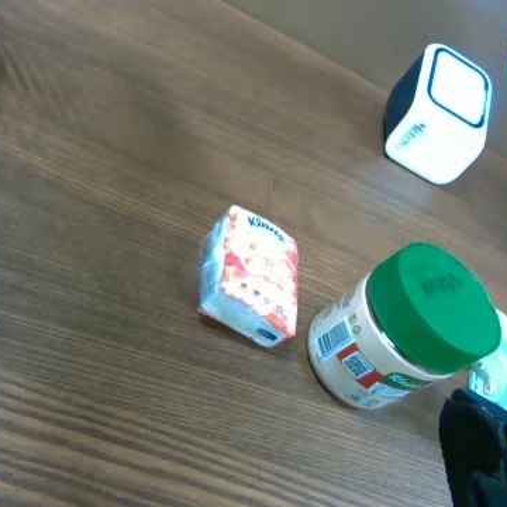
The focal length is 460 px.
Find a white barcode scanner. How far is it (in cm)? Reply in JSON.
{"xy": [440, 99], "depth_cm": 45.4}
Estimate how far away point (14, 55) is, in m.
0.331
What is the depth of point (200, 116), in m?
0.385
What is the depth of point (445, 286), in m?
0.232
